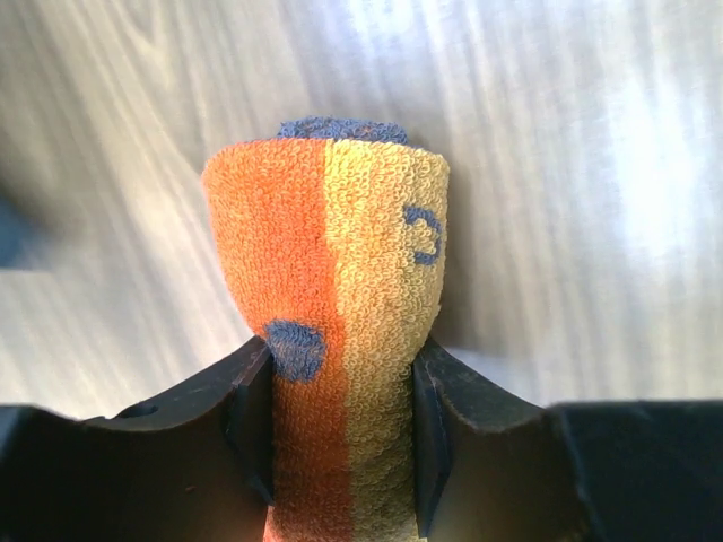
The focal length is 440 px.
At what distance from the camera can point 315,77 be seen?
5.10 inches

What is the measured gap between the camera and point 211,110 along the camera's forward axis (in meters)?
0.14

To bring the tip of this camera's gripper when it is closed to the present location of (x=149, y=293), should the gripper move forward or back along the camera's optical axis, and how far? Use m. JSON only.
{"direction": "forward", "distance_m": 0.024}

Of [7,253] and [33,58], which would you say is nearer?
[33,58]

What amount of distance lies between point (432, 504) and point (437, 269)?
53mm

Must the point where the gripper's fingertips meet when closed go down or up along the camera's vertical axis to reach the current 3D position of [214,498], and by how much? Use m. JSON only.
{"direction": "down", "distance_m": 0.019}

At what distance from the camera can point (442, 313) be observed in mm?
146

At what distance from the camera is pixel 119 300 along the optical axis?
179mm

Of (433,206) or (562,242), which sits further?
(562,242)

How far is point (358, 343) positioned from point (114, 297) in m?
0.13

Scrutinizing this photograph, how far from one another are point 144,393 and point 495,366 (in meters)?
0.15

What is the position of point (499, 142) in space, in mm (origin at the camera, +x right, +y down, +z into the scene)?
(38, -38, 123)

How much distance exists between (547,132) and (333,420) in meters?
0.09

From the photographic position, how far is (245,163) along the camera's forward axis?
10.0 cm

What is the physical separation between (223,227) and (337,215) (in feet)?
0.10

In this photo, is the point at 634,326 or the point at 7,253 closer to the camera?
the point at 634,326

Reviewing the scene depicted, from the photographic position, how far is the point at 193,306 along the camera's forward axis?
171 mm

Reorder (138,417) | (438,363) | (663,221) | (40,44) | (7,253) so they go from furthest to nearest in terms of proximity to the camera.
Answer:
(7,253), (40,44), (663,221), (438,363), (138,417)

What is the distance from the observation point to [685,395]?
13.6 centimetres

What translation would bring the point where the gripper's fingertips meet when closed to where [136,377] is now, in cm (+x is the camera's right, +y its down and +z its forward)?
(-9.4, 2.8, 4.3)

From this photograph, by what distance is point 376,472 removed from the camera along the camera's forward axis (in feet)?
0.35

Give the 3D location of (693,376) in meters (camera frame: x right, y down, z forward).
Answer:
(0.100, 0.030, 0.133)

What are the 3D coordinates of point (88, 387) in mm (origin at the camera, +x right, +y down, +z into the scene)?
(-128, 51, 202)

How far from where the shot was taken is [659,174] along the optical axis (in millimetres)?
116

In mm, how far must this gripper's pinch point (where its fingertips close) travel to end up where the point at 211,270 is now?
55

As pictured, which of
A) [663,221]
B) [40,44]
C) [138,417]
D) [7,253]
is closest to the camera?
[138,417]
